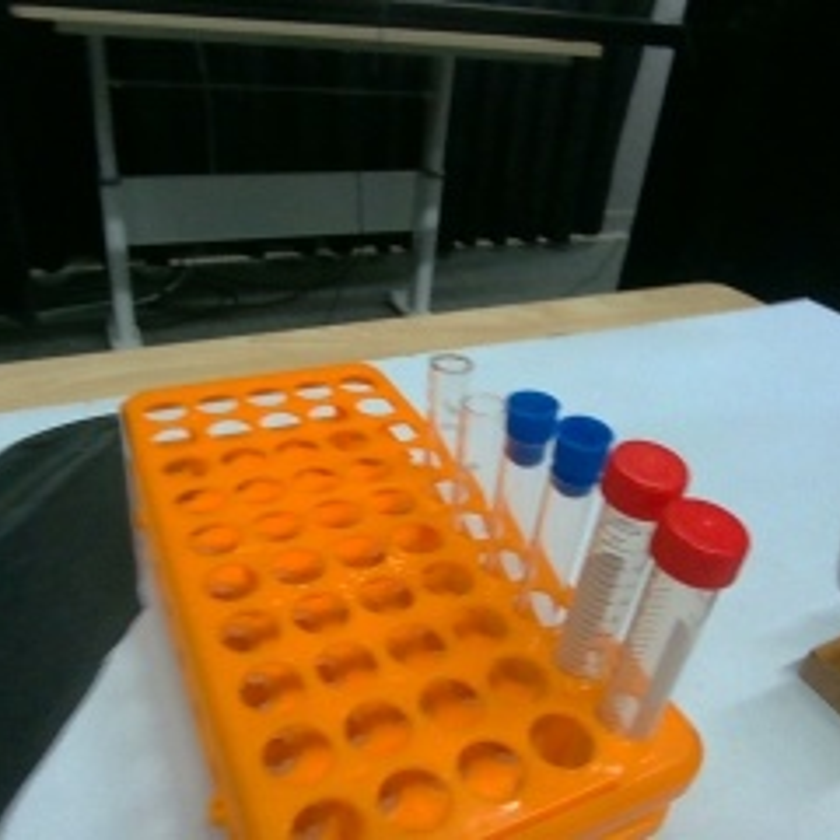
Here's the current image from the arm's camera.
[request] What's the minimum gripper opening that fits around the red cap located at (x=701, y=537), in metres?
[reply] 0.018 metres
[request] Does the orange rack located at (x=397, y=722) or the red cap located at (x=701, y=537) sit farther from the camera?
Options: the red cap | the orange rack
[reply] the orange rack
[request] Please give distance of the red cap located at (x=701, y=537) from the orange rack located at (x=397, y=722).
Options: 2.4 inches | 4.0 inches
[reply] 4.0 inches
